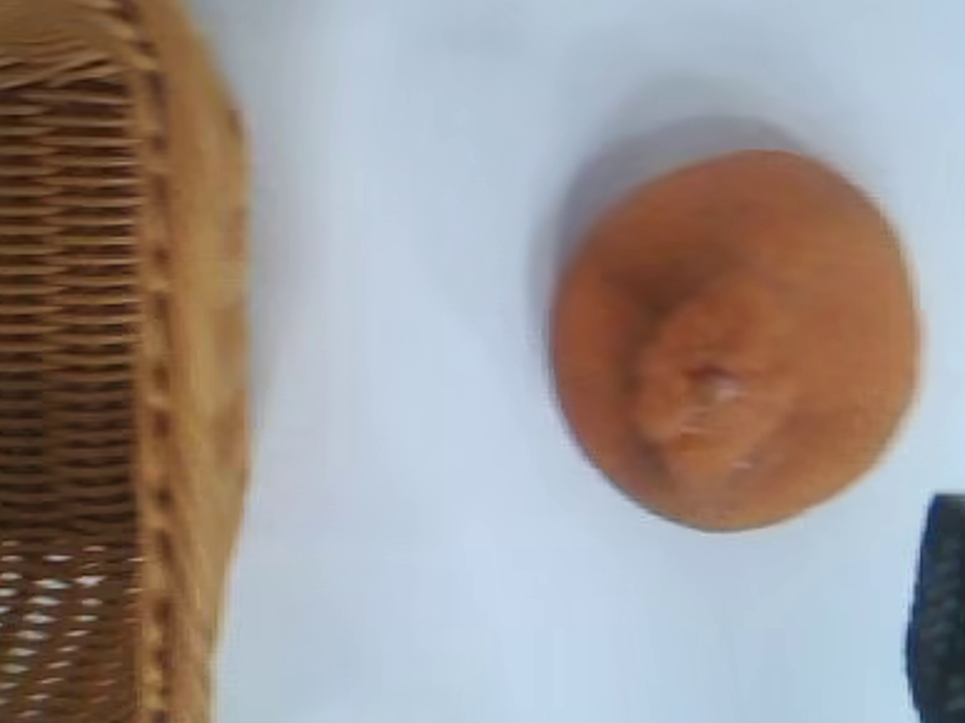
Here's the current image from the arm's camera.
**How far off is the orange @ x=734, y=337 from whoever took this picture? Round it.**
The distance between the lens and the orange @ x=734, y=337 is 29 centimeters.

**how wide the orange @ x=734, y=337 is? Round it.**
Edge to edge, the orange @ x=734, y=337 spans 9 centimeters.

